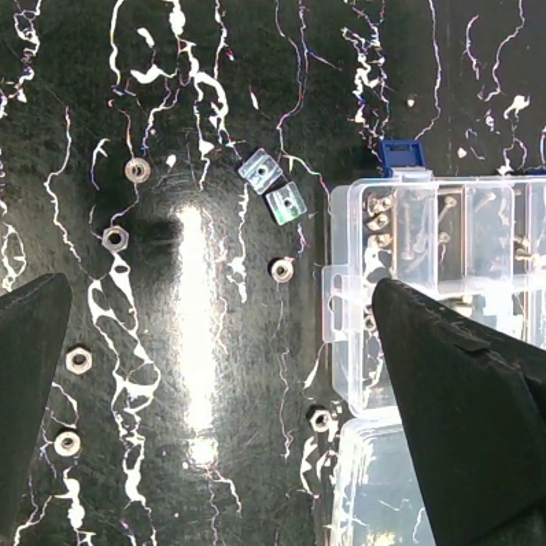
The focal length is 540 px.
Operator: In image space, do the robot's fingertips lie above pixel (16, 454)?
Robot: Yes.
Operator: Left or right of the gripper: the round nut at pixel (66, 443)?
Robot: Left!
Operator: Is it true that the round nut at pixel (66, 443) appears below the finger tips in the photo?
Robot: Yes.
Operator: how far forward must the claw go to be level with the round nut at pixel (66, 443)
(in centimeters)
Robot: Around 1.3 cm forward.
